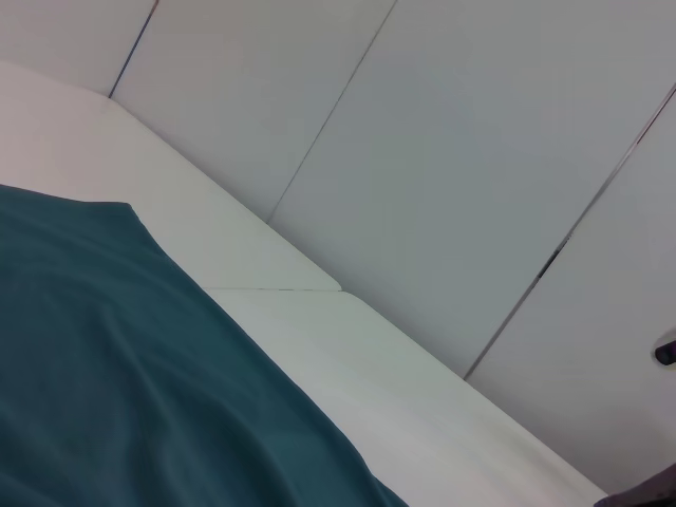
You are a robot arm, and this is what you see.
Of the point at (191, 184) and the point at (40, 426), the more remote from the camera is the point at (191, 184).
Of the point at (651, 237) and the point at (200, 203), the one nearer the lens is the point at (651, 237).
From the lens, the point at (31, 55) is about 99.2 cm away.
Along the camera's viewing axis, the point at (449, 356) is 86.2 cm out.
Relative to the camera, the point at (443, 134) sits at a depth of 88.0 cm.
